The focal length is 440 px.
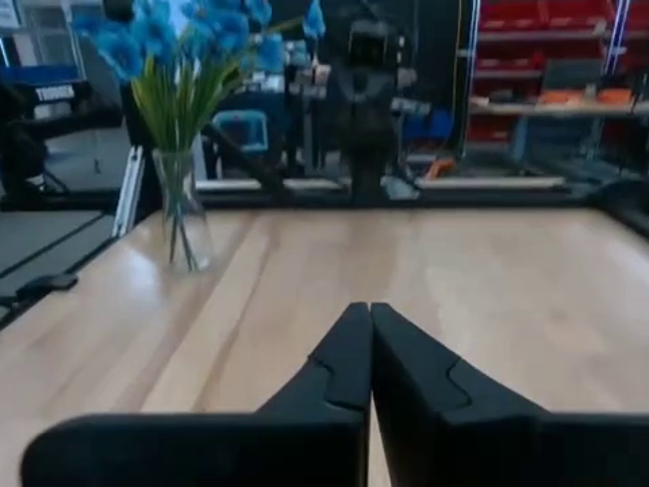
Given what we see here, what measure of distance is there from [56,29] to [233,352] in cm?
449.7

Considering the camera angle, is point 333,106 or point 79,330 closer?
point 79,330

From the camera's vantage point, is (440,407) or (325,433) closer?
(325,433)

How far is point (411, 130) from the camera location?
54.8cm

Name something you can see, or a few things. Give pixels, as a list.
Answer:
- clear vase [183, 222]

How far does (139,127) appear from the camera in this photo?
0.687 meters

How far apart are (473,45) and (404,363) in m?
4.575

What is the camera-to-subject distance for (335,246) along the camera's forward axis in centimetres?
58.1

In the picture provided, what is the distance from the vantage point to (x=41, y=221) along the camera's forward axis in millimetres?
734

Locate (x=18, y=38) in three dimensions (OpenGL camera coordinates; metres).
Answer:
(-2.422, 1.619, -3.458)

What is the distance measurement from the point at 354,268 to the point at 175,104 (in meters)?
0.267

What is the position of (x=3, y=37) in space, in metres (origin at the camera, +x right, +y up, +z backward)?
(-2.448, 1.571, -3.334)

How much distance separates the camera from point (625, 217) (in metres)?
0.620

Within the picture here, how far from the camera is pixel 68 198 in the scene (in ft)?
2.508

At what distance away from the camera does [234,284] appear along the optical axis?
1.613ft

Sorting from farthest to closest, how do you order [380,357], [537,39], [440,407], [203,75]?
[537,39] > [203,75] > [380,357] > [440,407]

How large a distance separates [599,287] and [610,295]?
0.67 inches

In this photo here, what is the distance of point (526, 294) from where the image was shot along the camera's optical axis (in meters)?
0.454
